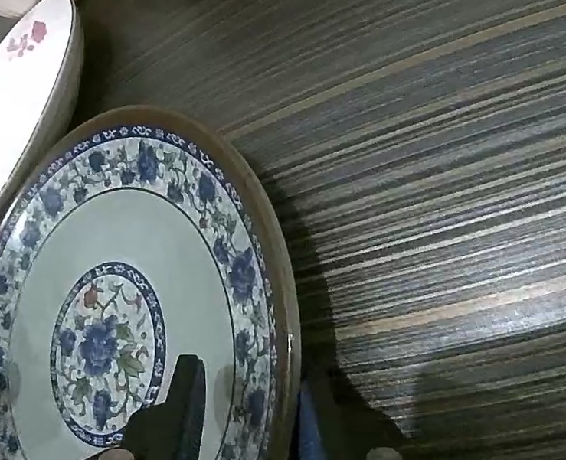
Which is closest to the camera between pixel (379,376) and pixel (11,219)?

pixel (379,376)

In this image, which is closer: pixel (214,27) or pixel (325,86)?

pixel (325,86)

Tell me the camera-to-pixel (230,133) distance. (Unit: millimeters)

175 mm

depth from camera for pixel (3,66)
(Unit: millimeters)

302 mm

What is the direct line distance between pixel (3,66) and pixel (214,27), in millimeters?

212 mm

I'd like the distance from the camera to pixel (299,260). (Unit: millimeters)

144 mm

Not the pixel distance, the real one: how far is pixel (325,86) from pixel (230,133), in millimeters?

41 mm

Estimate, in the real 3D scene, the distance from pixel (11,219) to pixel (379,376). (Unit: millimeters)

189 mm

